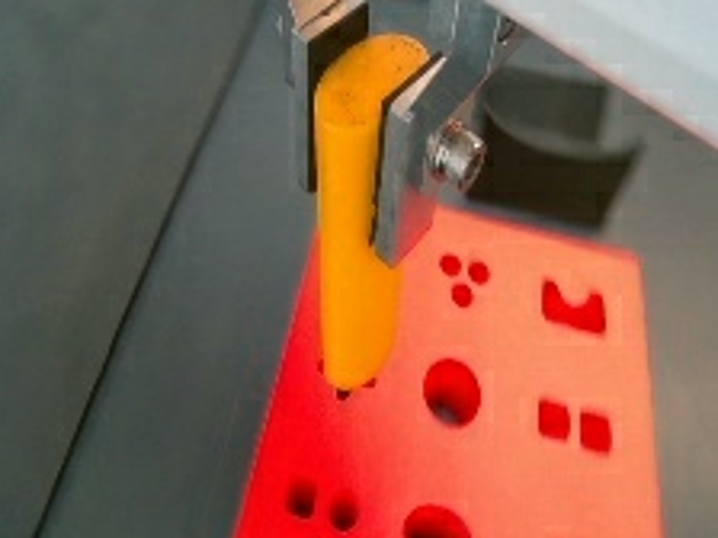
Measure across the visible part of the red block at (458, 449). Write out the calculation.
Real span ≈ 22.4 cm
Edges: (274, 405), (657, 498)
Span in the image = √((657 - 274)² + (498 - 405)²) = 394 px
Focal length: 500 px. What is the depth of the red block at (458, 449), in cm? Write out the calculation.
Distance from the camera = focal length × real span / span in the image = 500 × 22.4 / 394 = 28.4 cm
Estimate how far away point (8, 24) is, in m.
0.347
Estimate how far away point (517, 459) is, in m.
0.292
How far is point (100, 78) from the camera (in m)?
0.396
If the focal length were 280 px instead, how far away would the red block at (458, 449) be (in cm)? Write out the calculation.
Distance from the camera = focal length × real span / span in the image = 280 × 22.4 / 394 = 15.9 cm
